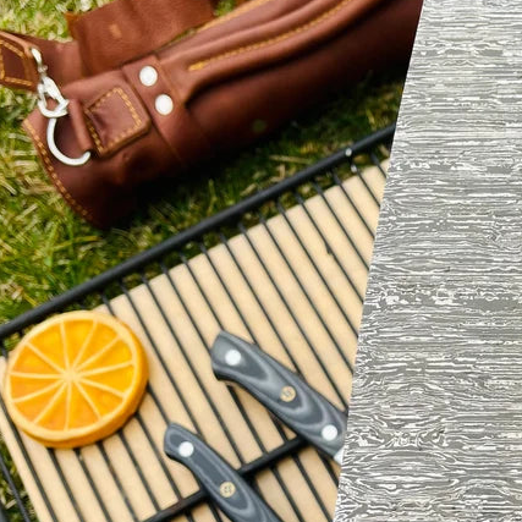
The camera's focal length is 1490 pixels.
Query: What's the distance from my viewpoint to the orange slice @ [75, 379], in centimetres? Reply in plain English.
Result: In this image, the depth of the orange slice @ [75, 379] is roughly 69.9 centimetres.
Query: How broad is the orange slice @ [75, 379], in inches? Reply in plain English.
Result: The orange slice @ [75, 379] measures 2.7 inches across.
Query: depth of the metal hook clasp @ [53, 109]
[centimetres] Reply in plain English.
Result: In this image, the depth of the metal hook clasp @ [53, 109] is roughly 72.1 centimetres.
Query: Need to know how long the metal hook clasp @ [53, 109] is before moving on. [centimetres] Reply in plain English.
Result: Measured along its longest side, the metal hook clasp @ [53, 109] is about 6.1 centimetres.
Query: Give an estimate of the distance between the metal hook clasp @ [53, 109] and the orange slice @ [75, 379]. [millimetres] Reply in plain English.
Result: The distance separating the metal hook clasp @ [53, 109] and the orange slice @ [75, 379] is roughly 134 millimetres.
